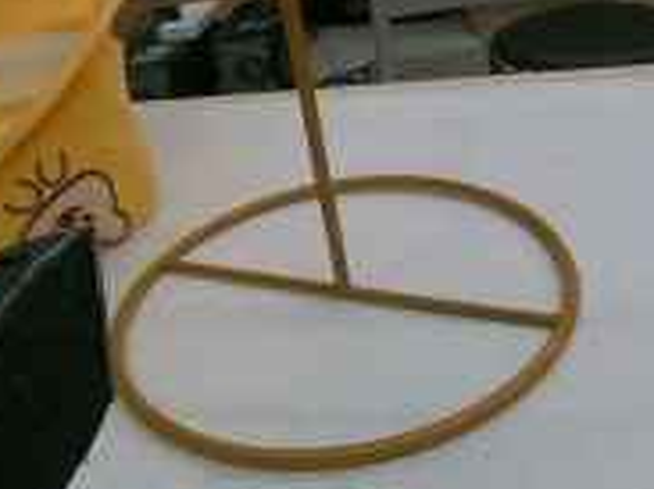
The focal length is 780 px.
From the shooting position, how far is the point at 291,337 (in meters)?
0.254

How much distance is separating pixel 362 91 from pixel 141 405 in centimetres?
26.2

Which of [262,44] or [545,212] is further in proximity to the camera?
[262,44]

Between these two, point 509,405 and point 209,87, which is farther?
point 209,87

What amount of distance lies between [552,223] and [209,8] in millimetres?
1643

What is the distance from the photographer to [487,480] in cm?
19.2

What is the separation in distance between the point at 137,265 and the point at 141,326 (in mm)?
45

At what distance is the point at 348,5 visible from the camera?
283.0 centimetres

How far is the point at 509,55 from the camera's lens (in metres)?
1.129

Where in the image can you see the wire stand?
(348,323)

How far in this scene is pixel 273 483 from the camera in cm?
20.1

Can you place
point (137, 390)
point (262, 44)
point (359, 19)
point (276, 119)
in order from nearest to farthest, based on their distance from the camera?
point (137, 390)
point (276, 119)
point (262, 44)
point (359, 19)

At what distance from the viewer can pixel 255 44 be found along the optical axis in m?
1.754

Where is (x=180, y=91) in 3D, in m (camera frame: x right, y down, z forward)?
(-0.311, -0.329, 1.671)

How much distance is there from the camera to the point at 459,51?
2470 mm

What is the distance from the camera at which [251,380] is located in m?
0.240

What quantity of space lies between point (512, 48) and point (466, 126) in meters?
0.830

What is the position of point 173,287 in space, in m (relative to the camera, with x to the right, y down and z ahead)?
(-0.057, 0.016, 0.294)
